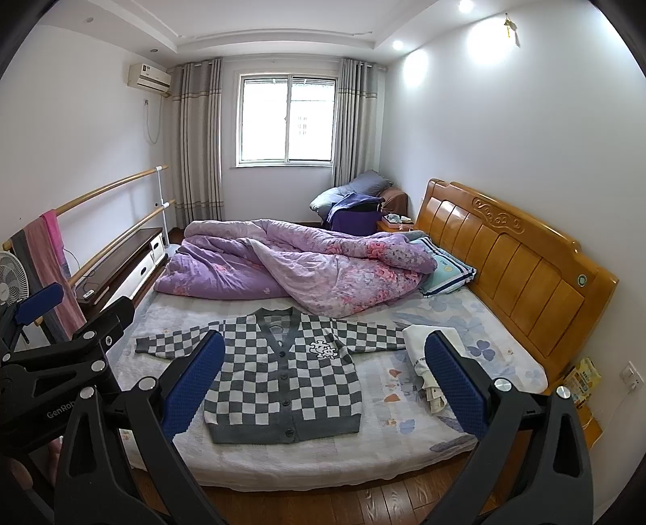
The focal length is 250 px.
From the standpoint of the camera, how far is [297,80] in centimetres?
280.6

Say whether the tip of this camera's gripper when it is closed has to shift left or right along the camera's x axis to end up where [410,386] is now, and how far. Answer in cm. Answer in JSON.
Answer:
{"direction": "right", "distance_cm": 34.7}

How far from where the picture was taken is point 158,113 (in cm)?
236.3

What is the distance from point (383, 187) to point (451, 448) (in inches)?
109.09

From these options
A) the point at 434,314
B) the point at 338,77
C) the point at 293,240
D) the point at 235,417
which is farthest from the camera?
the point at 338,77

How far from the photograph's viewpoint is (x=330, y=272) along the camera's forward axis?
1.328m

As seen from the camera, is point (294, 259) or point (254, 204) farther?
point (254, 204)

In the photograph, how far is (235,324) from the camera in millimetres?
1108

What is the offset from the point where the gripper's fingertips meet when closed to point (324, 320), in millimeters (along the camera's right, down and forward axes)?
(8, 234, 1055)

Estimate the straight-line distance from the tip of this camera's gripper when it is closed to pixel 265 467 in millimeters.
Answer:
730

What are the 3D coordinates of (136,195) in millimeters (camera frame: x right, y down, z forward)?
(-2155, -805, 2224)

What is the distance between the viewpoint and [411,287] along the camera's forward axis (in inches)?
52.67

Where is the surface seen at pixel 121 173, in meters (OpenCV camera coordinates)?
(-2.132, -0.967, 1.884)

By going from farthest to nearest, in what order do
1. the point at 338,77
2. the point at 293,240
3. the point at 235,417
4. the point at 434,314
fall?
the point at 338,77 > the point at 293,240 > the point at 434,314 > the point at 235,417

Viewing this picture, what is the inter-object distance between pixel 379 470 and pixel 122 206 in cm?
299.1

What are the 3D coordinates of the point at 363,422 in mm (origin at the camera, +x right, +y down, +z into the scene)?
(139, 533, 717)

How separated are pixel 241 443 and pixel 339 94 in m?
3.624

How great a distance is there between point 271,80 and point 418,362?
3.686 meters

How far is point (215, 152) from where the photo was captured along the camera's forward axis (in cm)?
291.1

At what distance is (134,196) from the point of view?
2181 millimetres

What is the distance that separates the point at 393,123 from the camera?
2.818 metres

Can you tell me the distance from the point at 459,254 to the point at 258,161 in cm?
288.3

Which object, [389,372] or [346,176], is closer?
[389,372]

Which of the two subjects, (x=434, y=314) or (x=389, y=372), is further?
(x=434, y=314)

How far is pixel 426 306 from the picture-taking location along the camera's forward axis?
4.265ft

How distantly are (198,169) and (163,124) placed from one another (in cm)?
90.3

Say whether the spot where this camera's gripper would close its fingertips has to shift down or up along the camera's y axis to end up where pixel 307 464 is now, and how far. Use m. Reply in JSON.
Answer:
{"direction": "down", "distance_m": 0.569}
